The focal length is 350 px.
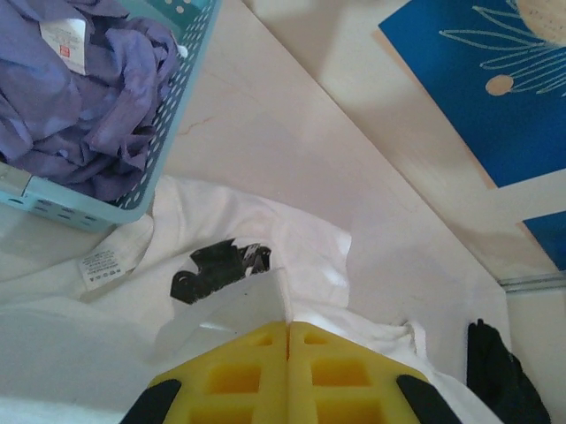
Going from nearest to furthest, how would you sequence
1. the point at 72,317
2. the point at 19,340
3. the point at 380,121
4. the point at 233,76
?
the point at 19,340 → the point at 72,317 → the point at 233,76 → the point at 380,121

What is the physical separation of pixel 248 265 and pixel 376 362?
283 mm

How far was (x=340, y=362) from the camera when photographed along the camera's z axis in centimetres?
7.1

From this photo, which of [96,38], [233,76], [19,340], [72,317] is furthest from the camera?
[233,76]

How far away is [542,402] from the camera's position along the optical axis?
77.8 centimetres

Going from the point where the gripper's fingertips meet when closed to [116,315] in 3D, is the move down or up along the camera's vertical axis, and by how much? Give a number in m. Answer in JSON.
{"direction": "down", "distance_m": 0.047}

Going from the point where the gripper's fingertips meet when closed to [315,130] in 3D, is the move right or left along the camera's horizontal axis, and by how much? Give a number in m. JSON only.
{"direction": "right", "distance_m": 0.047}

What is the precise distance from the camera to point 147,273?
298 mm

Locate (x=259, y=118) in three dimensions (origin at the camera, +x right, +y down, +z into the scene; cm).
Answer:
(-3.1, -12.1, 45.5)

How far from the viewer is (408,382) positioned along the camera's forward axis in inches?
2.43

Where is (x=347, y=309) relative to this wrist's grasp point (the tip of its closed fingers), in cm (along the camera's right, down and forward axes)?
(8.4, 9.7, 37.3)

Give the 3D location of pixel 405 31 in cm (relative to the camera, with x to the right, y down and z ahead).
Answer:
(17.2, -25.4, 48.5)

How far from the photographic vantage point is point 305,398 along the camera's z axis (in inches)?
2.27

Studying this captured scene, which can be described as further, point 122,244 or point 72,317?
point 122,244

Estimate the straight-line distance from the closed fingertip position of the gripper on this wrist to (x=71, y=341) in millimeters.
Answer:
226

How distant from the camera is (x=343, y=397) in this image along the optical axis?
59 mm

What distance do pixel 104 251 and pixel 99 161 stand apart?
0.073 metres

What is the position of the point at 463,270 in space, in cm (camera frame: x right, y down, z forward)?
(40.1, 13.2, 76.9)

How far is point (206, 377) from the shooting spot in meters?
0.065

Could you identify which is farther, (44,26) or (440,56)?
(440,56)

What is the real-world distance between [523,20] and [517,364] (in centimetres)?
68.5

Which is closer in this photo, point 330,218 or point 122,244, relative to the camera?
point 122,244

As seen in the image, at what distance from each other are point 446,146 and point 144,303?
22.37 inches

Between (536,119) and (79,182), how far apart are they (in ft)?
2.094

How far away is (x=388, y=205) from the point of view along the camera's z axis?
0.621 m

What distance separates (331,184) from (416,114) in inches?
8.30

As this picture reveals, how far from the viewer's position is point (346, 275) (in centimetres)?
48.5
